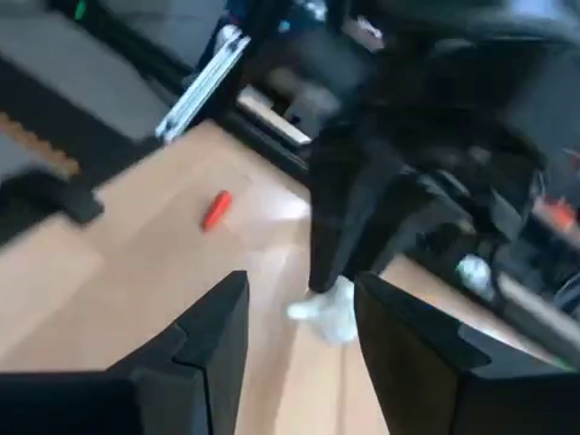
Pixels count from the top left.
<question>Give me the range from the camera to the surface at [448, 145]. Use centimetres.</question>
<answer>20.2</answer>
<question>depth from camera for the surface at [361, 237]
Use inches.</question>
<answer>8.8</answer>
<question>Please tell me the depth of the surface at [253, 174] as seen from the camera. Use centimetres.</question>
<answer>45.0</answer>
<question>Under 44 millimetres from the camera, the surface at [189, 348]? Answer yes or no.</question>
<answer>No.</answer>
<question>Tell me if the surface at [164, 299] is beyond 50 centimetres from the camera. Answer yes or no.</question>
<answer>No.</answer>
